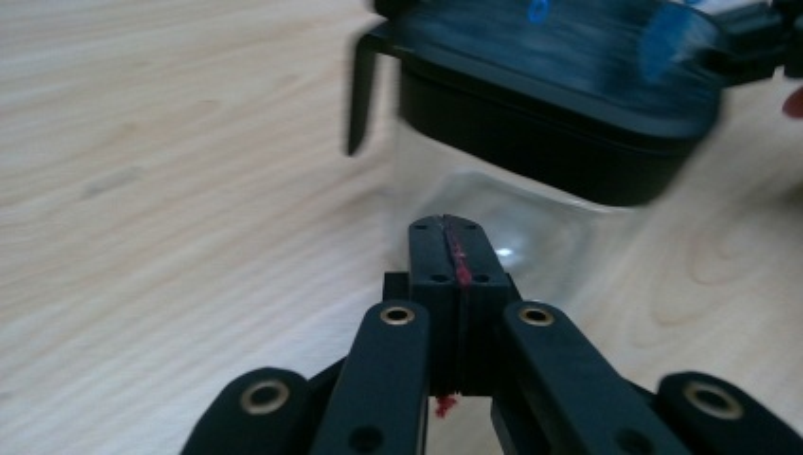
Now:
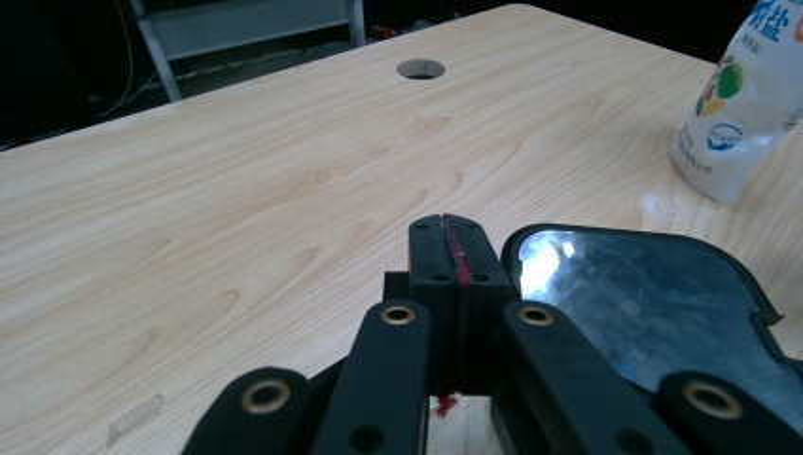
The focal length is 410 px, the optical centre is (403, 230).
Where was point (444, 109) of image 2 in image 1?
out of view
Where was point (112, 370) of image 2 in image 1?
[89, 149]
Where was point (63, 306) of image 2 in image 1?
[38, 103]
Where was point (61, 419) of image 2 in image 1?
[39, 180]
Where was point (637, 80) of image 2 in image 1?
out of view
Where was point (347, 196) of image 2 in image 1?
[328, 41]
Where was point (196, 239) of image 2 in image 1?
[175, 64]
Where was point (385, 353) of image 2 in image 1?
on the gripper
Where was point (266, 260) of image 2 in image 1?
[245, 81]
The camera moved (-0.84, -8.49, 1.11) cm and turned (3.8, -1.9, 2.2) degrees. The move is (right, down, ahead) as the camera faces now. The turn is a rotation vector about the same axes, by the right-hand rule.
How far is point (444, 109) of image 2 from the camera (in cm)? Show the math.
In image 1: out of view, so can't triangulate
Depth by eye ≈ 35.7 cm
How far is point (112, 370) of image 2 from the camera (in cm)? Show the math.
In image 1: (89, 149)
Lens distortion: small
With the camera's turn undone = (89, 149) rotated by (-3.8, 1.9, -2.2) degrees = (111, 190)
Disparity in y = 190 − 370 = -180 px
Pixels from centre = 190 − 230 = -40 px
Depth = (focal length × move down − pixels from centre × move ahead) ÷ disparity = (410 × (-8.49) − (-40) × 1.11) ÷ (-180) = (-3480.9 − (-44.4)) ÷ (-180) = -3436.5 ÷ (-180) = 19.1 cm
